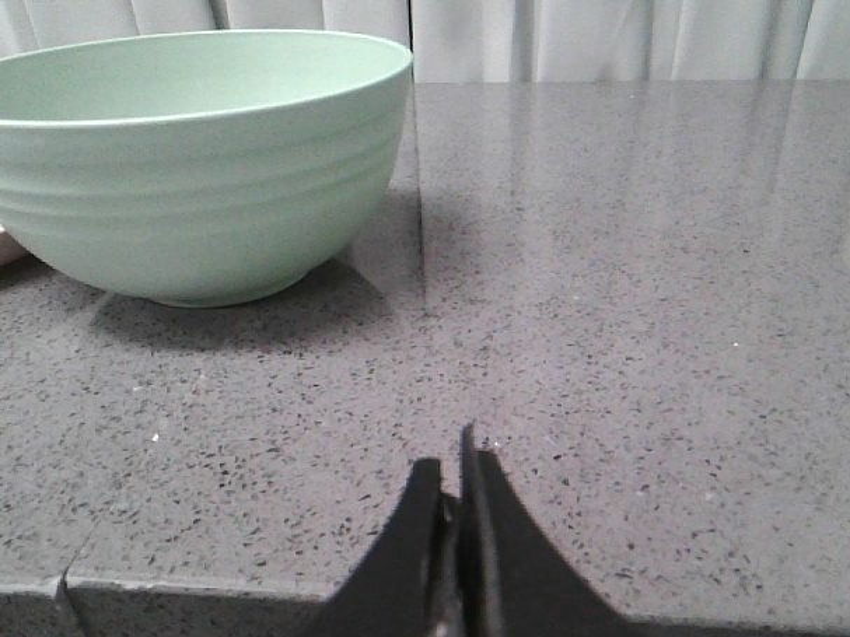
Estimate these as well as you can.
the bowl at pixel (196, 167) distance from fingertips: 6.4 inches
